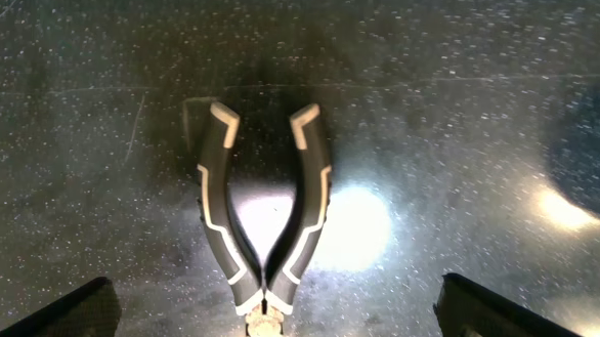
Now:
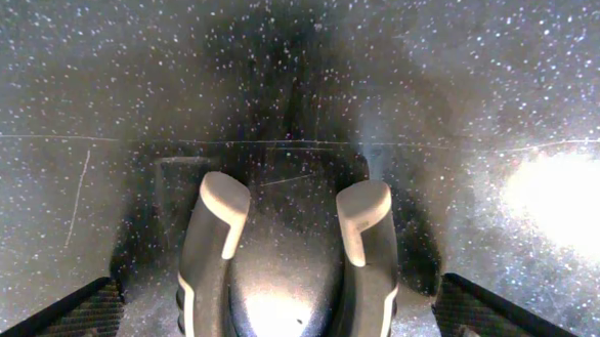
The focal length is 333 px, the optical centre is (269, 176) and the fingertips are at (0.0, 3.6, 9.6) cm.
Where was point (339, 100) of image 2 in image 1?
[288, 60]
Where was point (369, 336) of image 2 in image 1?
[314, 198]
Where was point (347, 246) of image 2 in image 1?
[295, 138]
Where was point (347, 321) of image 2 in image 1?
[302, 193]
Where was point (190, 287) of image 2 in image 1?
[206, 168]
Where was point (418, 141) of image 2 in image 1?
[336, 83]
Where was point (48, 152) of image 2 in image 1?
[119, 97]
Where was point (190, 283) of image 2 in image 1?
[206, 166]
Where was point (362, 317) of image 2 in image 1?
[309, 185]
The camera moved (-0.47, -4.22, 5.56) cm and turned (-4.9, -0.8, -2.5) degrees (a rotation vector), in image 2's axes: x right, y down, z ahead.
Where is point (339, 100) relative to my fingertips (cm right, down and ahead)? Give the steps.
Same point in image 1: (288, 60)
Lens distortion: small
With the camera's turn undone = (288, 60) rotated by (4.9, 0.8, 2.5) degrees = (299, 28)
Shift in y = 28 - 100 = -72 px
Pixels from centre = 28 - 176 = -148 px
Depth = (focal length × move down - pixels from centre × move ahead) / shift = (333 × (-4.22) - (-148) × 5.56) / (-72) = (-1405.26 - (-822.88)) / (-72) = -582.38 / (-72) = 8.1 cm
Right of the camera = (x - centre x) × depth / focal length = (339 - 269) × 8.1 / 333 = 1.7 cm
Down from the camera = (y - centre y) × depth / focal length = (100 - 176) × 8.1 / 333 = -1.8 cm
From the fingertips = (right, down, depth) - fingertips = (1.7, -1.8, 8.1) - (0.0, 3.6, 9.6) = (1.7, -5.4, -1.5) cm
Between the fingers? no
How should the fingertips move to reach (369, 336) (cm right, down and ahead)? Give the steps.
Same point in image 1: (314, 198)
Lens distortion: small
With the camera's turn undone = (314, 198) rotated by (4.9, 0.8, 2.5) degrees = (318, 172)
Shift in y = 172 - 336 = -164 px
Pixels from centre = 172 - 176 = -4 px
Depth = (focal length × move down - pixels from centre × move ahead) / shift = (333 × (-4.22) - (-4) × 5.56) / (-164) = (-1405.26 - (-22.24)) / (-164) = -1383.02 / (-164) = 8.4 cm
Right of the camera = (x - centre x) × depth / focal length = (369 - 269) × 8.4 / 333 = 2.5 cm
Down from the camera = (y - centre y) × depth / focal length = (336 - 176) × 8.4 / 333 = 4.0 cm
From the fingertips = (right, down, depth) - fingertips = (2.5, 4.0, 8.4) - (0.0, 3.6, 9.6) = (2.5, 0.4, -1.2) cm
Between the fingers? maybe
